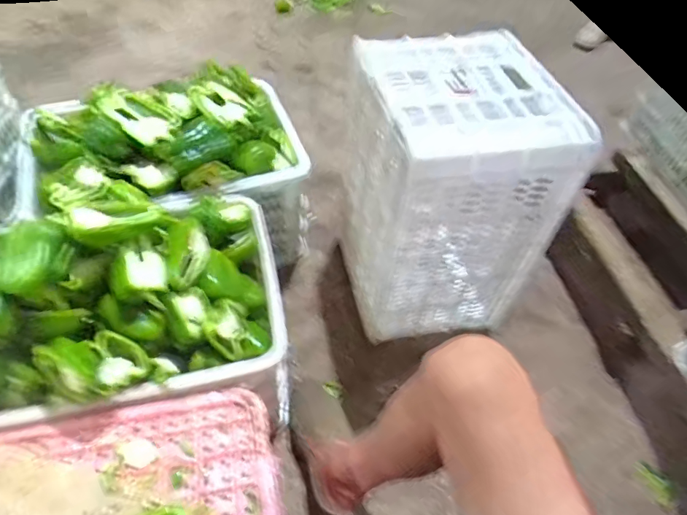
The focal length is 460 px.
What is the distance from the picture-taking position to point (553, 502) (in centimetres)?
41.2

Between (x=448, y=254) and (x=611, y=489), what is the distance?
1.830ft

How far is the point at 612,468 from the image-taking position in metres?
0.899

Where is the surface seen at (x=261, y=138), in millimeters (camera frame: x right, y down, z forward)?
(-166, -242, 941)

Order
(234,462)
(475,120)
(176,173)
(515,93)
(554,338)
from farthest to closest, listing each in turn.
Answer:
(554,338)
(176,173)
(515,93)
(475,120)
(234,462)

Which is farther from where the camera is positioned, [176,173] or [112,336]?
[176,173]

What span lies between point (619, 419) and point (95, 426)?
3.126 feet

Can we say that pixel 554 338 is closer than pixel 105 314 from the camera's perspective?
No

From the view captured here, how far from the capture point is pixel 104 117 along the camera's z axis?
793mm

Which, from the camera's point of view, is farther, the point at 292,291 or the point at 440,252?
the point at 292,291

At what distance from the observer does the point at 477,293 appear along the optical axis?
0.945 meters

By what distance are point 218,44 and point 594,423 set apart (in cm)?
159.8

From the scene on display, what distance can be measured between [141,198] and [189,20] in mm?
1308

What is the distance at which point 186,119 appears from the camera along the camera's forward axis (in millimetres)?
902

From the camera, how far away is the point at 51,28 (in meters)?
1.622

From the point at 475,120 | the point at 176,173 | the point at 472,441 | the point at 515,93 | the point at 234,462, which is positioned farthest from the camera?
the point at 176,173

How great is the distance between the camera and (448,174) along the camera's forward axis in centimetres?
63.2

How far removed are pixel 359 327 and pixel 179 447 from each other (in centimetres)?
54.2

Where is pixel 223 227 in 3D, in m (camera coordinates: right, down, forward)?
(-0.192, -0.048, 0.743)

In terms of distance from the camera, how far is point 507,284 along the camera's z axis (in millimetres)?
1001

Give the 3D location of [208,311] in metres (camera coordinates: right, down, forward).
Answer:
(-0.188, 0.075, 0.651)

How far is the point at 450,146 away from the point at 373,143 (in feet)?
0.501

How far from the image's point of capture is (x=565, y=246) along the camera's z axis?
1.287 metres
